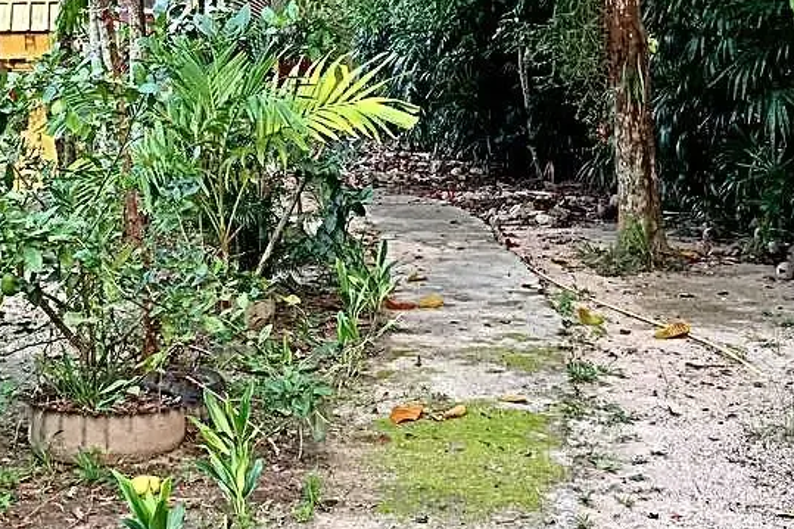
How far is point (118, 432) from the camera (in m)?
3.086
